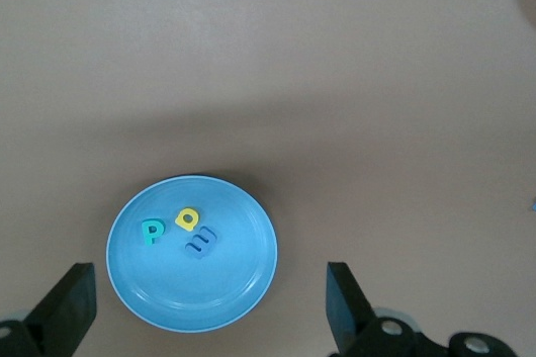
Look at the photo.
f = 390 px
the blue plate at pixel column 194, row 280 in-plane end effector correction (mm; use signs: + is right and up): [-42, -158]
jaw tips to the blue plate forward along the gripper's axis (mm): 302
